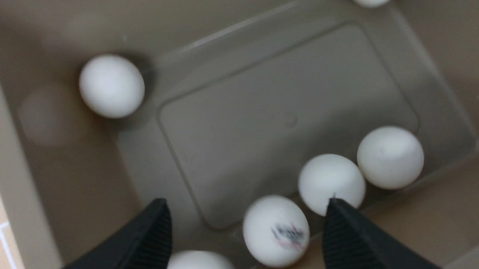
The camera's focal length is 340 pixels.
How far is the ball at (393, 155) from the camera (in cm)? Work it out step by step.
True size: about 3.8 cm
Edges: (363, 174), (418, 140)
Size in the image = sqrt((418 - 363)^2 + (174 - 140)^2) = 65 px
Depth = focal length * true size / size in the image = 340 * 3.8 / 65 = 19.9 cm
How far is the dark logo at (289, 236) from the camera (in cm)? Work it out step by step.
True size: about 1.7 cm
Edges: (274, 235), (303, 237)
Size in the image = sqrt((303 - 274)^2 + (237 - 235)^2) = 29 px
Depth = focal length * true size / size in the image = 340 * 1.7 / 29 = 19.9 cm
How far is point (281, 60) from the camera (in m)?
0.255
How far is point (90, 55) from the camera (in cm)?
21.1
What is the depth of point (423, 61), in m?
0.261
